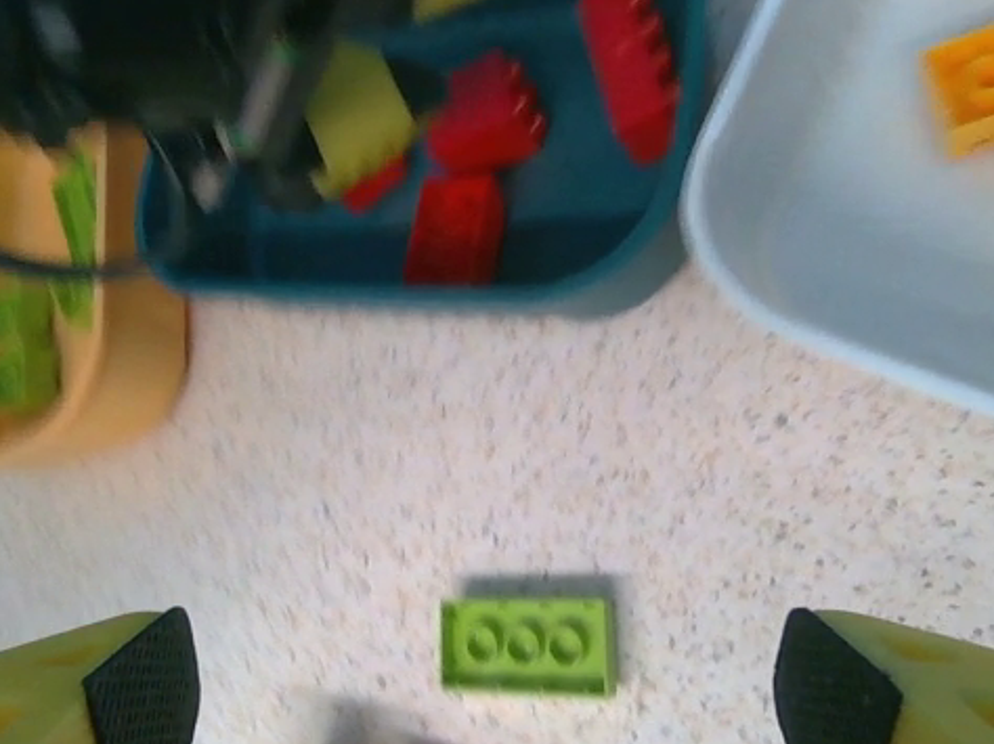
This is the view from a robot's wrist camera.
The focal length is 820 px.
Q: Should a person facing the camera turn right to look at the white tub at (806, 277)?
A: no
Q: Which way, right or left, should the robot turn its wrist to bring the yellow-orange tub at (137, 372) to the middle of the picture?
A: left
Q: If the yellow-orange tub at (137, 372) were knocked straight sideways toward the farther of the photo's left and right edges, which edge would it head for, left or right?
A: right
